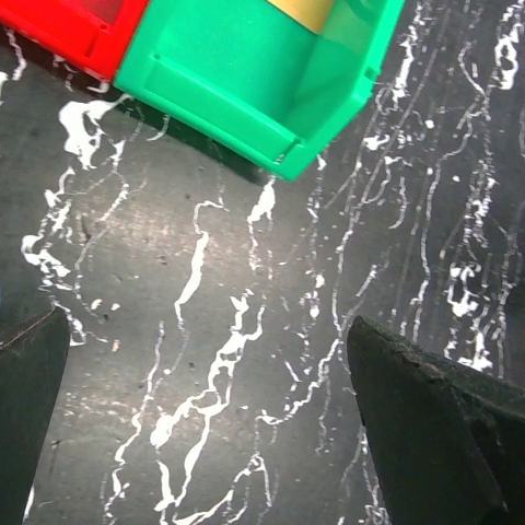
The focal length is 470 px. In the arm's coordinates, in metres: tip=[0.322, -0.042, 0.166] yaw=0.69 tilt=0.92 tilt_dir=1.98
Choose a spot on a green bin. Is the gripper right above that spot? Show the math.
Green bin: pixel (266, 82)
Where the gripper would land: (124, 294)
Error right in the picture ≈ 0.093 m
Error up in the picture ≈ 0.139 m
Picture right, in the arm's axes = (cos(yaw), sin(yaw)) = (cos(0.69), sin(0.69)) = (0.771, 0.637)
Picture up, in the arm's axes = (-sin(yaw), cos(yaw)) = (-0.637, 0.771)
Move = error right · picture right + error up · picture up = 0.093 · (0.771, 0.637) + 0.139 · (-0.637, 0.771) = (-0.017, 0.166) m
Target = tip + move = (0.322, -0.042) + (-0.017, 0.166) = (0.305, 0.124) m
Distance to move = √((-0.017)² + 0.166²) = 0.167 m
Lined up (within 0.02 m)? 0.167 ≥ 0.02, so no
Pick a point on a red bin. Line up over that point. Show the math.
Red bin: pixel (82, 27)
Where the gripper would land: (124, 294)
Error right in the picture ≈ -0.029 m
Error up in the picture ≈ 0.138 m
Picture right, in the arm's axes = (cos(yaw), sin(yaw)) = (cos(0.69), sin(0.69)) = (0.771, 0.637)
Picture up, in the arm's axes = (-sin(yaw), cos(yaw)) = (-0.637, 0.771)
Move = error right · picture right + error up · picture up = -0.029 · (0.771, 0.637) + 0.138 · (-0.637, 0.771) = (-0.110, 0.088) m
Target = tip + move = (0.322, -0.042) + (-0.110, 0.088) = (0.212, 0.046) m
Distance to move = √((-0.110)² + 0.088²) = 0.141 m
Lined up before the move (within 0.02 m)? 0.141 ≥ 0.02, so no
